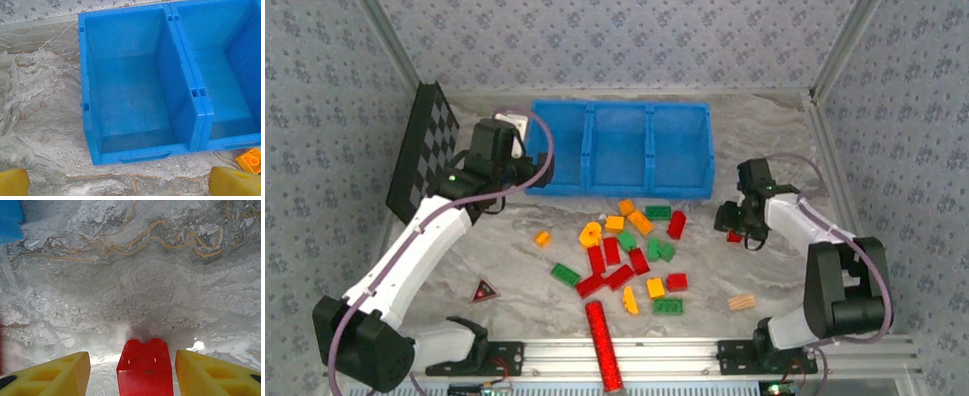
**Looking at the gripper, is the orange brick at pixel (250, 160) off to its left or its right?**
right

**Give the along-axis distance from the fingertip plane to the orange brick at pixel (250, 160). [cm] Round it.**
16 cm

